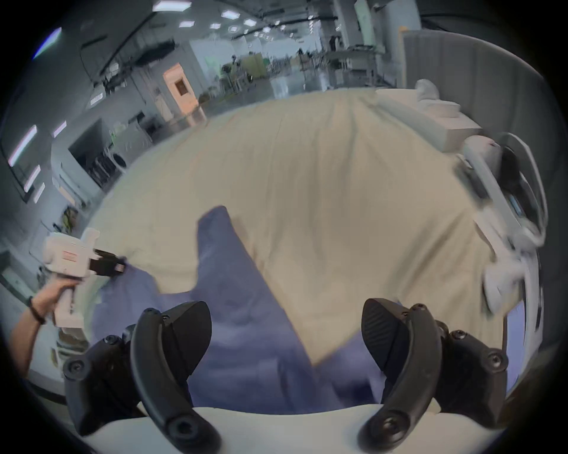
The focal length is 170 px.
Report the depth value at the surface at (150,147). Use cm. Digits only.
198
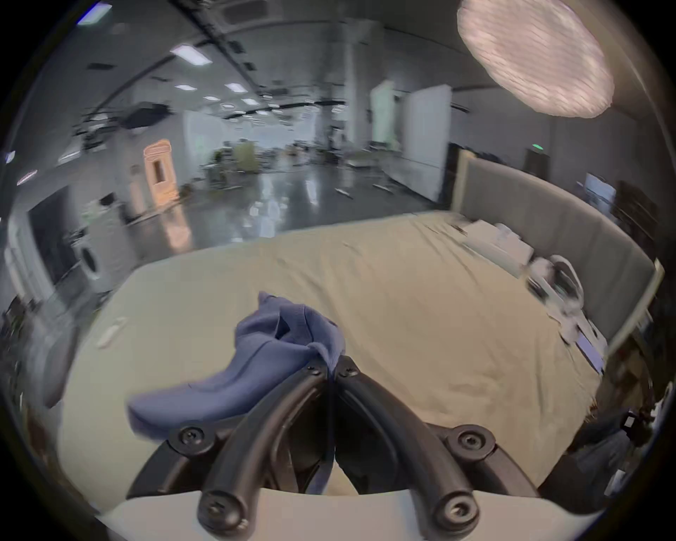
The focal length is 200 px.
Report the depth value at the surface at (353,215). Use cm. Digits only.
237
